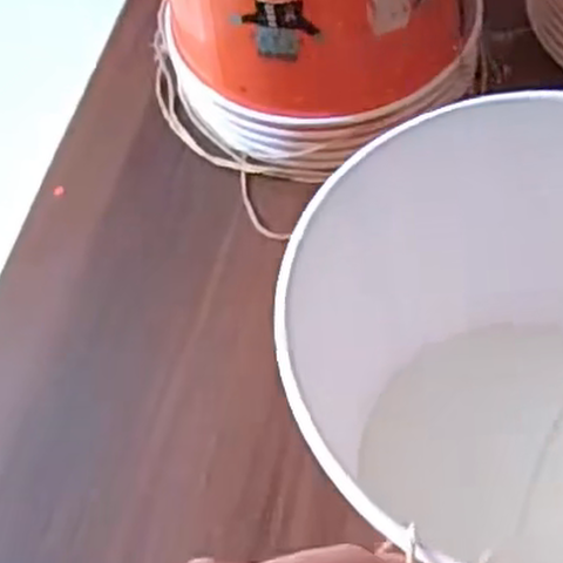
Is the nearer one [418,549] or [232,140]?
[418,549]

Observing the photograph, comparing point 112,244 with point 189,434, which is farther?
point 112,244

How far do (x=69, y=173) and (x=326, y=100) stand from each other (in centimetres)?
15.2

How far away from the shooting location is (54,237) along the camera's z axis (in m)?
0.455

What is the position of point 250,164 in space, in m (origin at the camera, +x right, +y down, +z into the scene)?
(-0.016, -0.061, 0.454)

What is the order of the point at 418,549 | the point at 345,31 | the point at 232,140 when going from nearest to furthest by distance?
1. the point at 418,549
2. the point at 345,31
3. the point at 232,140

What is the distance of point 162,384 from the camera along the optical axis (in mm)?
412

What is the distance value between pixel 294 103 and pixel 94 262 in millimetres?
128

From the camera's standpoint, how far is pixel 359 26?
0.368 meters

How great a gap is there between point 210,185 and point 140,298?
0.067 m

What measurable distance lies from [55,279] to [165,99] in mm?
116

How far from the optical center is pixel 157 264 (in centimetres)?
44.0

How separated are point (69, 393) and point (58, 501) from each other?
48 mm

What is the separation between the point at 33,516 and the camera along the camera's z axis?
390 millimetres

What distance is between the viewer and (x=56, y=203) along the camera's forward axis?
464mm

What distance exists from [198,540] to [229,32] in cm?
22.0

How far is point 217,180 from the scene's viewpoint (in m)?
0.451

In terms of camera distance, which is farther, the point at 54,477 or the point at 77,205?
the point at 77,205

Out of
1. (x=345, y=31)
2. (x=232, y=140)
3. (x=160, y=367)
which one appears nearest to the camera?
(x=345, y=31)

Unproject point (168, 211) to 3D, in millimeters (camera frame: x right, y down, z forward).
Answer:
(-57, -36, 452)

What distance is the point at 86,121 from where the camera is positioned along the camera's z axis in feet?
1.601

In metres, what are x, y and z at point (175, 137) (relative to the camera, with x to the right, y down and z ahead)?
(-0.056, -0.077, 0.471)

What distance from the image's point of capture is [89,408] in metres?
0.412
